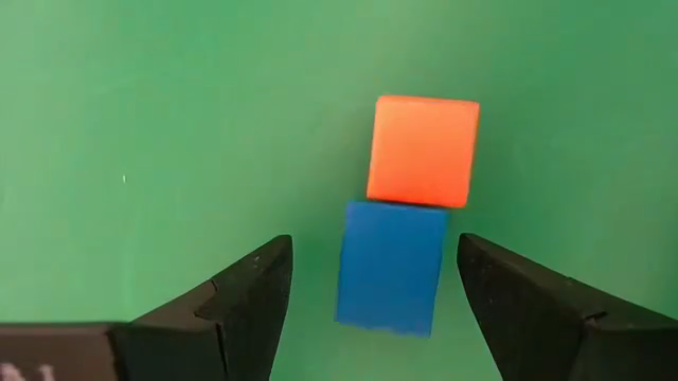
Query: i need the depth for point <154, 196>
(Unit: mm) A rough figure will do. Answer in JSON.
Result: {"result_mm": 122}
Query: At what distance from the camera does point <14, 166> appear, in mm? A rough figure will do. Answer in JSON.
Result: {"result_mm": 126}
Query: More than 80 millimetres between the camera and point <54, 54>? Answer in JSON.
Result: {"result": true}
